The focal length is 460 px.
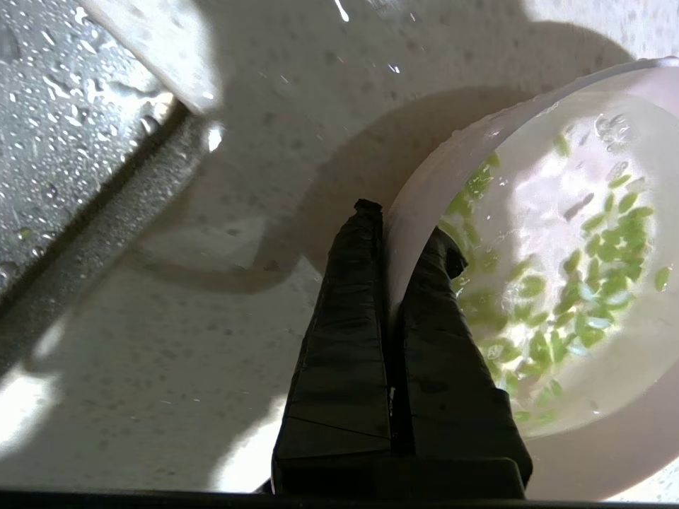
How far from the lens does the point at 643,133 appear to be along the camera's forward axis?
0.151m

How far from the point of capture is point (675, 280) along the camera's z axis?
173 millimetres

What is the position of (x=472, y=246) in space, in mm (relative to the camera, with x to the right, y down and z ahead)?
(45, -3, 157)

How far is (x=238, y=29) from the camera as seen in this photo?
0.131 metres

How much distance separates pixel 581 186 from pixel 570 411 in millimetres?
90

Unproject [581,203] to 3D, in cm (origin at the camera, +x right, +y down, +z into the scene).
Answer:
(8.4, -1.8, 16.0)

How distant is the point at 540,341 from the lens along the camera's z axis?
17.4 cm

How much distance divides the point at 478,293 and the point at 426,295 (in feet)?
0.219

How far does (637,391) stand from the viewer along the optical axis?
182 mm

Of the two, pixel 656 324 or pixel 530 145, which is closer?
pixel 530 145

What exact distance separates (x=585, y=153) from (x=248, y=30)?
0.114 metres

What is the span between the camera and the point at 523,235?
0.160 m

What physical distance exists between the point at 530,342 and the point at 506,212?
0.173 ft

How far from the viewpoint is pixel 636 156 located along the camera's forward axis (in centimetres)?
15.5

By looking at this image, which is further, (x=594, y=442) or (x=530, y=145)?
(x=594, y=442)

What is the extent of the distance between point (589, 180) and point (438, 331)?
10.0 cm

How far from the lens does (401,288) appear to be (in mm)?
108

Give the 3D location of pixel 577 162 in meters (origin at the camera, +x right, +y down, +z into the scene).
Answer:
(0.080, -0.031, 0.154)

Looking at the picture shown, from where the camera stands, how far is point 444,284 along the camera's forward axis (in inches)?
4.17

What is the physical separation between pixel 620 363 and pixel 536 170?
0.293ft
